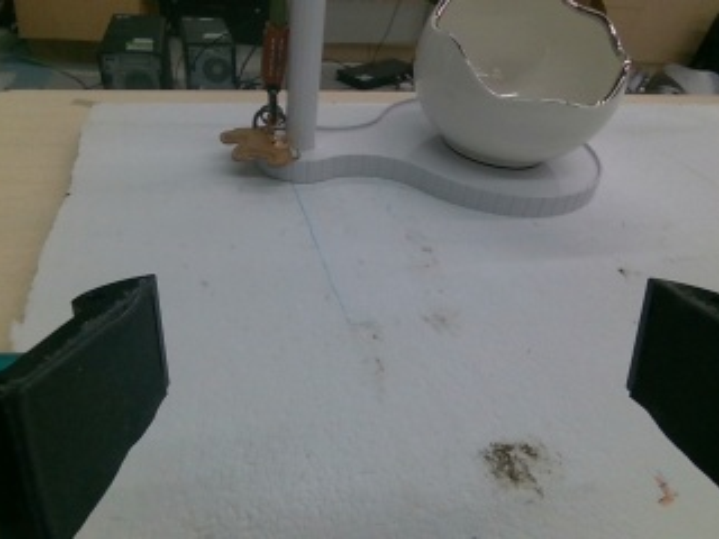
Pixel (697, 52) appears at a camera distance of 2.402 metres.
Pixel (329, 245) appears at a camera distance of 0.268 metres.
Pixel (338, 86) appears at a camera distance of 2.267 metres.
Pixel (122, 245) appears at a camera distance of 0.247 metres.
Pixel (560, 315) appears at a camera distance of 0.248 metres.
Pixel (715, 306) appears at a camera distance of 0.073 metres.
